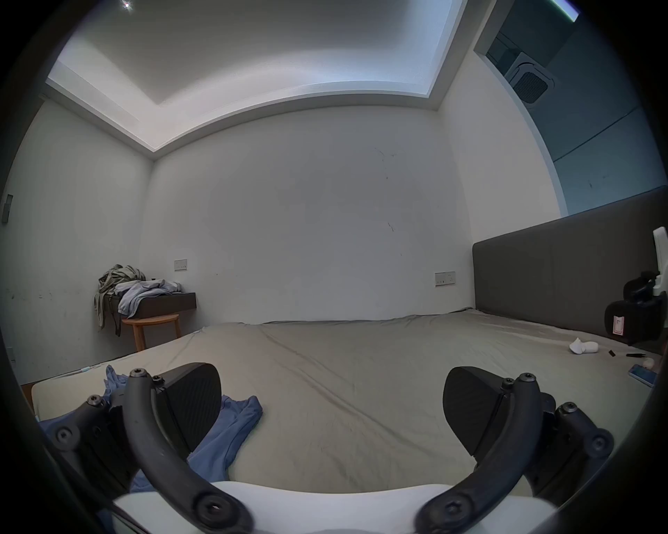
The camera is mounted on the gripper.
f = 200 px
pixel (341,293) depth (from camera) (m): 1.35
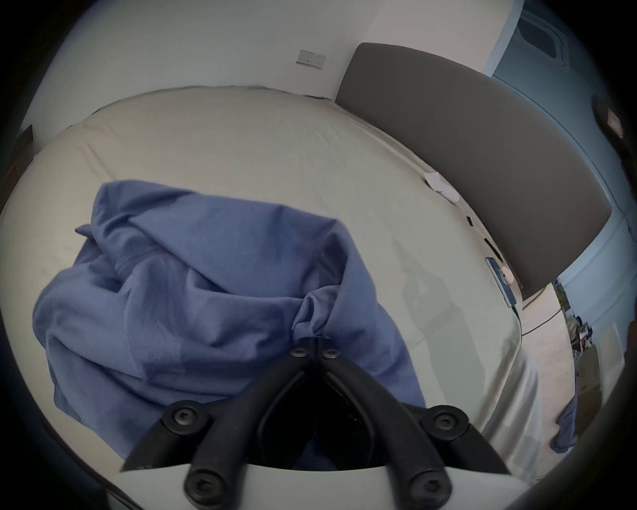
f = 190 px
pixel (207,182) depth (from camera) (m): 0.20
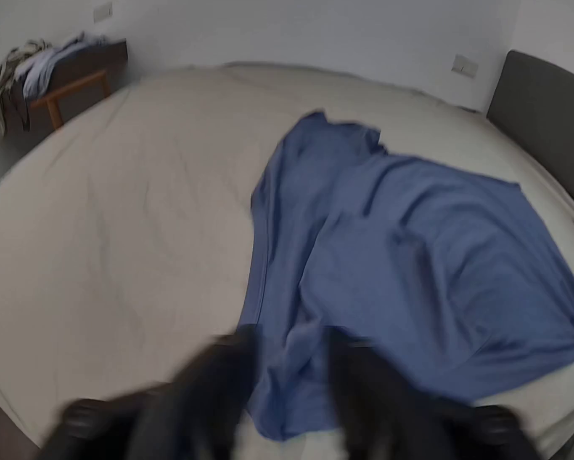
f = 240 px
pixel (275,423) depth (from camera) (m): 0.15
